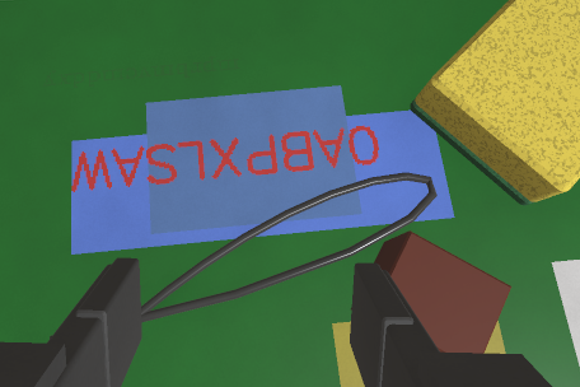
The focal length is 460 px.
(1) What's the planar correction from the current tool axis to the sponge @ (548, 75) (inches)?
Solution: Right by 4.6 inches, up by 2.5 inches.
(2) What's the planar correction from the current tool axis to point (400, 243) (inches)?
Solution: Right by 2.1 inches, up by 0.3 inches.
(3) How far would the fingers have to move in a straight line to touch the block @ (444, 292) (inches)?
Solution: Approximately 2.7 inches.
